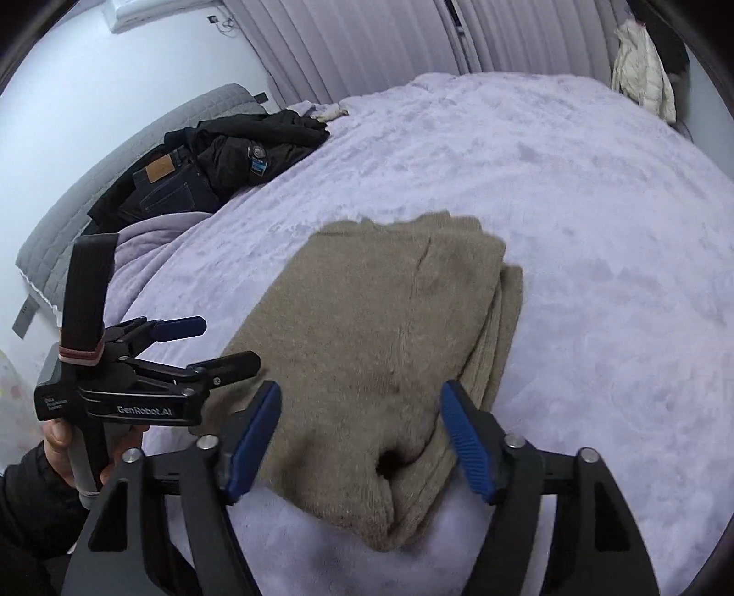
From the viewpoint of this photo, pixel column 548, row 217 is 22.9 centimetres away.
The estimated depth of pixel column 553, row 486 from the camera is 5.9 centimetres.
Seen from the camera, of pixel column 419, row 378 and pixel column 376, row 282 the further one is pixel column 376, row 282.
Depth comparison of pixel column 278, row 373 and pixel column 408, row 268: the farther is pixel column 408, row 268.
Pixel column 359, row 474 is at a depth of 12.0 centimetres.
